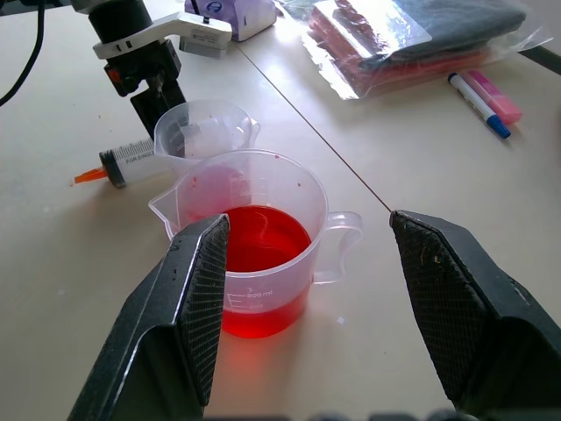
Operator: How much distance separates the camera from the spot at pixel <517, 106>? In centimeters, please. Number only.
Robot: 44.1
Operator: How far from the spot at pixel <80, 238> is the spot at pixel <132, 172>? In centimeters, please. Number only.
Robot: 7.5
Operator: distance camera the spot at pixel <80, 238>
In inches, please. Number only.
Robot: 12.1
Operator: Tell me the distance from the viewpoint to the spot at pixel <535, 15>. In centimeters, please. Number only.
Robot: 47.9
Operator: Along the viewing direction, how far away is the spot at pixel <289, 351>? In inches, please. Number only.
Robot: 9.9
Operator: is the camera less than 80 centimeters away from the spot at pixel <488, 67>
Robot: yes
